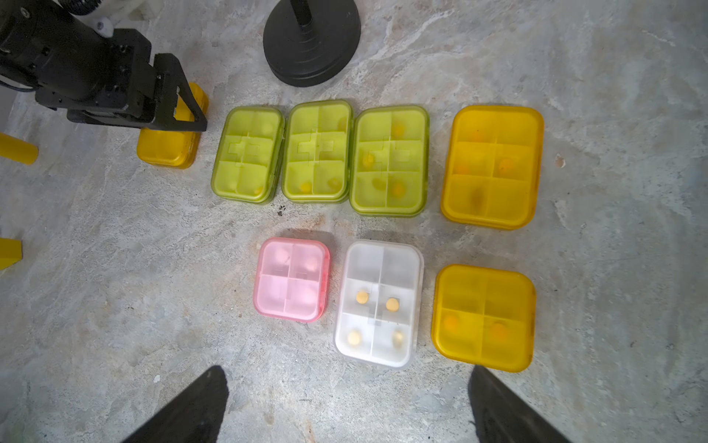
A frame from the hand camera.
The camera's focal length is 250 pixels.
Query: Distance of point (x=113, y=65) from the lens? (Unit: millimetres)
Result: 222 mm.
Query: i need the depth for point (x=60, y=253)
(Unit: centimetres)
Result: 34 cm.
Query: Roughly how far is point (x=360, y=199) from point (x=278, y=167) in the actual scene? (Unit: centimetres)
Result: 10 cm.
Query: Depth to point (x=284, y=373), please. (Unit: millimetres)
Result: 243 mm.
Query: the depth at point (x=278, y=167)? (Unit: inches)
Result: 11 in.
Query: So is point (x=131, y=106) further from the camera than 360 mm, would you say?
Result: No.
